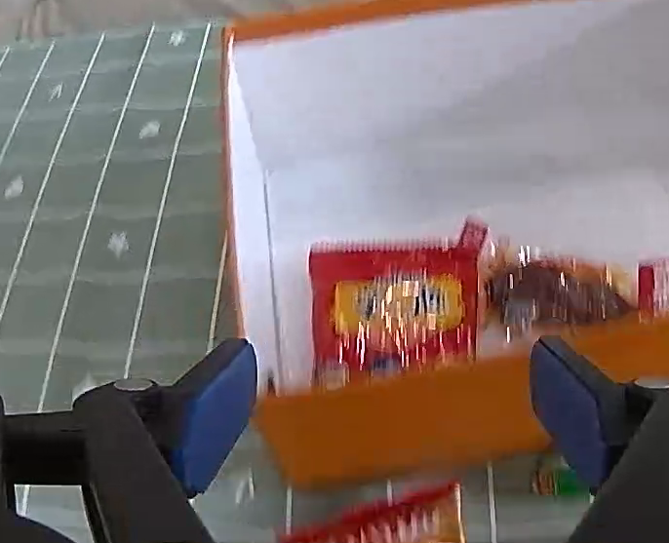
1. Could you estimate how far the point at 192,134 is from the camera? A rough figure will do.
It's roughly 0.49 m from the lens.
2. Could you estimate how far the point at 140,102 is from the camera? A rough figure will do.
It's roughly 0.52 m from the lens.
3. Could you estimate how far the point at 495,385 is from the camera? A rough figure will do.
It's roughly 0.26 m from the lens.
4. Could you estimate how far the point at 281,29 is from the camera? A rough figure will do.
It's roughly 0.37 m from the lens.
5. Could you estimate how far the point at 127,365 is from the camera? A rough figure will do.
It's roughly 0.40 m from the lens.
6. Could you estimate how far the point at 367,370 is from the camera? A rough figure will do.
It's roughly 0.35 m from the lens.
